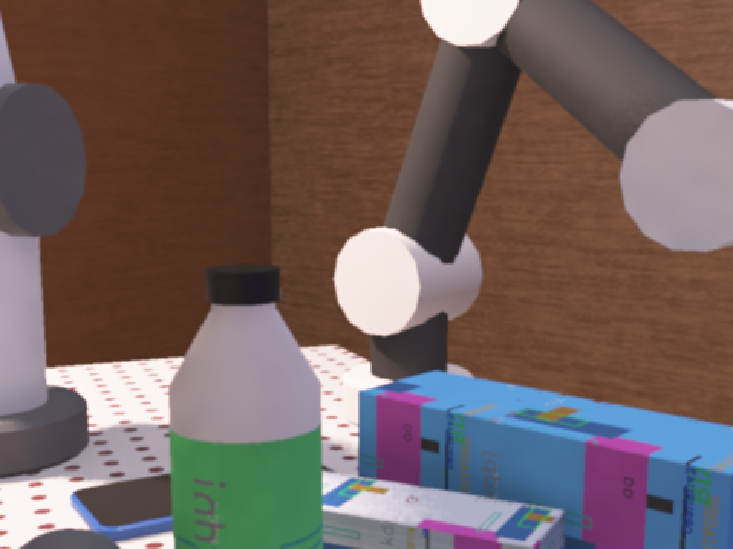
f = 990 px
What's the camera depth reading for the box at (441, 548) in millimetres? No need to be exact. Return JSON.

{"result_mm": 438}

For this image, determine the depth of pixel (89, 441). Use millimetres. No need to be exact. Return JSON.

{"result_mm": 687}

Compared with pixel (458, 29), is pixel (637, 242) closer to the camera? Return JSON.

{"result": false}

